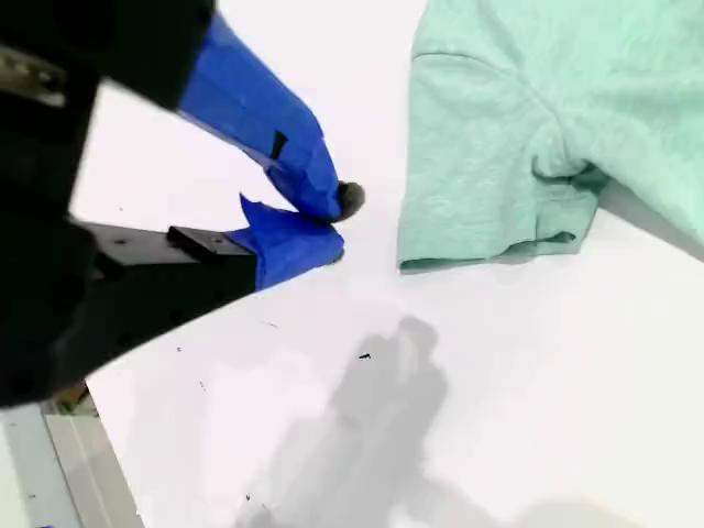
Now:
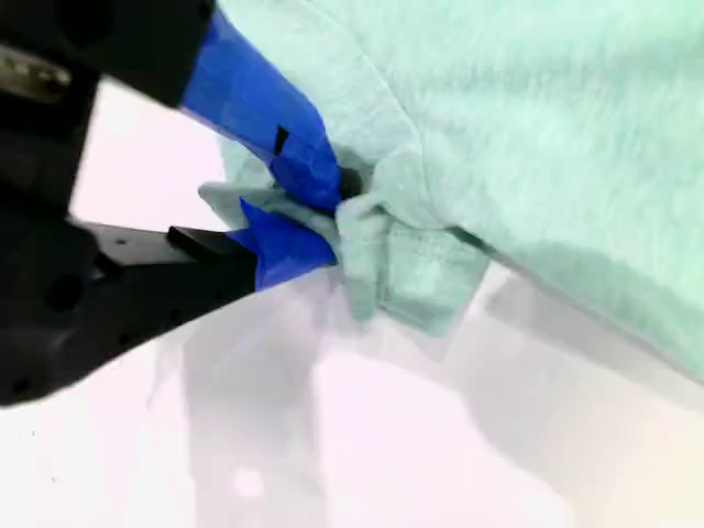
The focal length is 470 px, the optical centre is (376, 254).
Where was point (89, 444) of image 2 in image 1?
[195, 373]
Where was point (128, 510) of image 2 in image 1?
[217, 418]
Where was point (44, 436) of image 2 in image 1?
[151, 372]
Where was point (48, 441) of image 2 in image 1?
[154, 375]
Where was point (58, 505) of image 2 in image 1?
[144, 426]
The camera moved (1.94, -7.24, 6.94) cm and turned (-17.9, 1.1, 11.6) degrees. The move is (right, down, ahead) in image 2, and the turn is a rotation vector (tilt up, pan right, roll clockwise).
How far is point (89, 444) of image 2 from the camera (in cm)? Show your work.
In image 1: (195, 373)
Lens distortion: too large to triangulate
Depth by eye ≈ 18.4 cm
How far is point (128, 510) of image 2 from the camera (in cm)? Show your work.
In image 1: (217, 418)
Lens distortion: too large to triangulate
Depth by eye ≈ 16.9 cm
